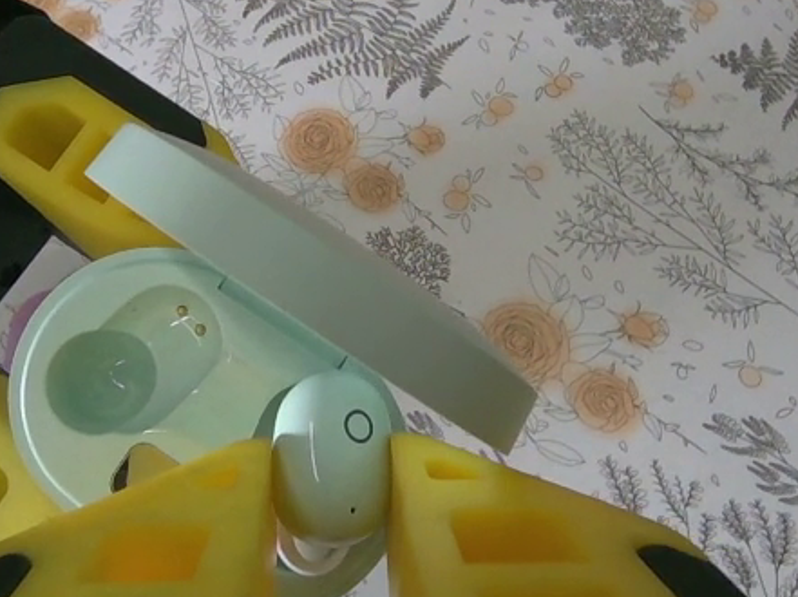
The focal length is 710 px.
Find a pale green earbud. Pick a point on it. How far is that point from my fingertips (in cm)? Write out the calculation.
Where the fingertips would meet: pixel (330, 473), depth ≈ 9.3 cm
Pale green earbud: pixel (326, 436), depth ≈ 8.6 cm
Forward = object depth − fingertip depth = 8.6 − 9.3 = -0.7 cm
Right of the fingertips ≈ -0.1 cm
Down from the fingertips ≈ -0.7 cm
Distance = √(forward² + right² + down²) = √((-0.7)² + (-0.1)² + (-0.7)²) = 1.0 cm
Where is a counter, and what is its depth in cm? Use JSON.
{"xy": [643, 44], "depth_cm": 38.7}
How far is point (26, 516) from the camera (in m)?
0.10
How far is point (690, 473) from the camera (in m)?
0.29
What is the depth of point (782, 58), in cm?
37.4
